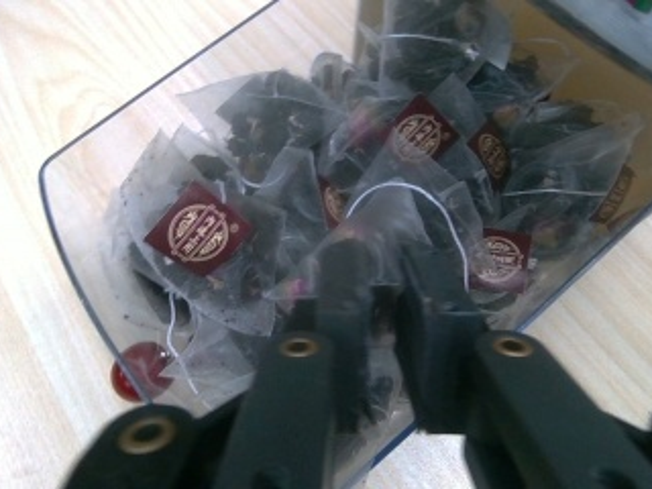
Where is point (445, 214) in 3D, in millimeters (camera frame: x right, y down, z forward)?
(37, -9, 135)

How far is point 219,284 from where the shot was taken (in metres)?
0.121

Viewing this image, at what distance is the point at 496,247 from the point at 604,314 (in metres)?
0.081

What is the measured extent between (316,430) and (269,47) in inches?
8.61

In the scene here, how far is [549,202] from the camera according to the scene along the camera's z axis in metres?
0.137

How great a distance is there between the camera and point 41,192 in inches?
7.56

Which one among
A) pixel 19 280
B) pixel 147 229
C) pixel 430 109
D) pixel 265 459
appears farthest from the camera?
pixel 19 280

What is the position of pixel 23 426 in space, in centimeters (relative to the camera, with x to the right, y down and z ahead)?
(-10.6, 6.4, 15.6)

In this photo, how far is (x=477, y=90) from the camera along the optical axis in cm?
14.6

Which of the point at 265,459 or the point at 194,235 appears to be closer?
the point at 265,459

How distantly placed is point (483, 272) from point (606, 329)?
8.3 cm

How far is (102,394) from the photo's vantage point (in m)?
0.161

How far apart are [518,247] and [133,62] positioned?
20.4 cm

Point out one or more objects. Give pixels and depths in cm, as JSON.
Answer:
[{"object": "translucent pyramid-shaped tea bag", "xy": [396, 219], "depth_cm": 11.2}, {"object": "small red round knob", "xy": [135, 369], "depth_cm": 12.9}]

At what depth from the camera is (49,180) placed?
0.195 meters

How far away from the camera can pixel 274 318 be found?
0.121 m

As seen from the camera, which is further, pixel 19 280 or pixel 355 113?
pixel 19 280

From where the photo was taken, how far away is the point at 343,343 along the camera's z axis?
7.5 cm
